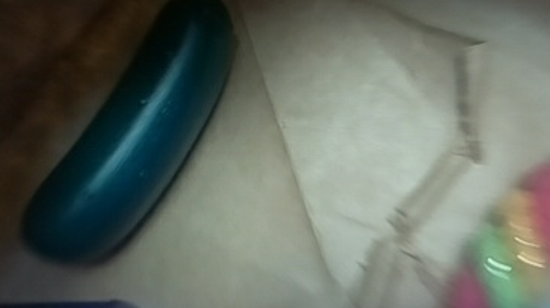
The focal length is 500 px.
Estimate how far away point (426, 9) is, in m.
0.130
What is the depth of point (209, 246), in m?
0.123
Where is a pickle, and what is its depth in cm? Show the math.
Position in the image: (132, 129)
Endpoints: (53, 260), (227, 8)
Apparent span = sqrt((227 - 53)^2 + (260 - 8)^2) = 306 px
Actual span ≈ 7.5 cm
Distance from the camera = focal length * actual span / apparent span = 500 * 7.5 / 306 = 12.3 cm
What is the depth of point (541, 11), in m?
0.125
